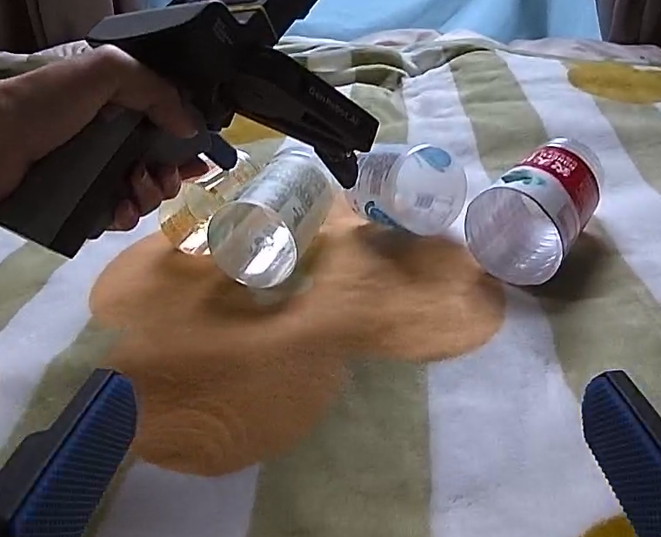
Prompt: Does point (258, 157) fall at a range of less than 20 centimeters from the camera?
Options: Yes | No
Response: No

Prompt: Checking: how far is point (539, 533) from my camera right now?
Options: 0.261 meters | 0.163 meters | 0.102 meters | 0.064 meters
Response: 0.163 meters

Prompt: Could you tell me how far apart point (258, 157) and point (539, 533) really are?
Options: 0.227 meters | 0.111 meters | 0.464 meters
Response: 0.464 meters

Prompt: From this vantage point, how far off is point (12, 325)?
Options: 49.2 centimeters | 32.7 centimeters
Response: 32.7 centimeters

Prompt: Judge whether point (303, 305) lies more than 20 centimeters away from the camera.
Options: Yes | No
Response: Yes

